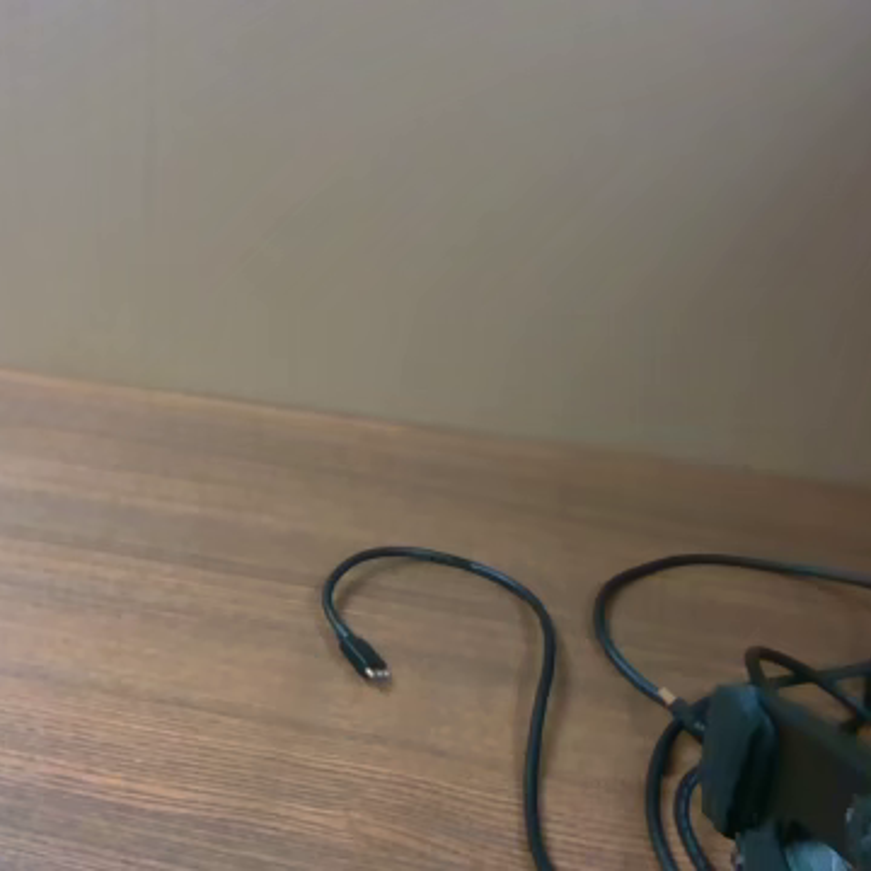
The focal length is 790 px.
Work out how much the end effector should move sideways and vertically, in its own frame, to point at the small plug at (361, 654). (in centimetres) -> 0.6 centimetres right, 18.2 centimetres down
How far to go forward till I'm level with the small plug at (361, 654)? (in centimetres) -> Roughly 22.7 centimetres
